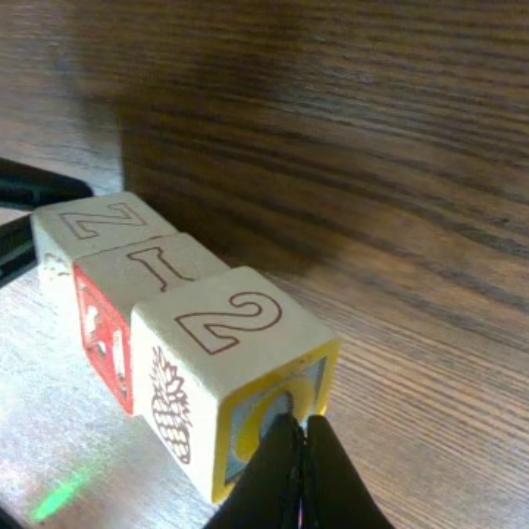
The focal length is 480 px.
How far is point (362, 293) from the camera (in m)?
0.121
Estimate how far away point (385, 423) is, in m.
0.133
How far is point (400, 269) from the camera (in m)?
0.113
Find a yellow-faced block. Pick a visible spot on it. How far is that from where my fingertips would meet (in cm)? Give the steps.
Where the fingertips would meet: pixel (296, 438), depth ≈ 9.5 cm
Yellow-faced block: pixel (237, 350), depth ≈ 8.8 cm
Forward = object depth - fingertip depth = 8.8 - 9.5 = -0.7 cm
Right of the fingertips ≈ -1.1 cm
Down from the fingertips ≈ -1.9 cm
Total distance = sqrt(forward^2 + right^2 + down^2) = sqrt((-0.7)^2 + (-1.1)^2 + (-1.9)^2) = 2.3 cm
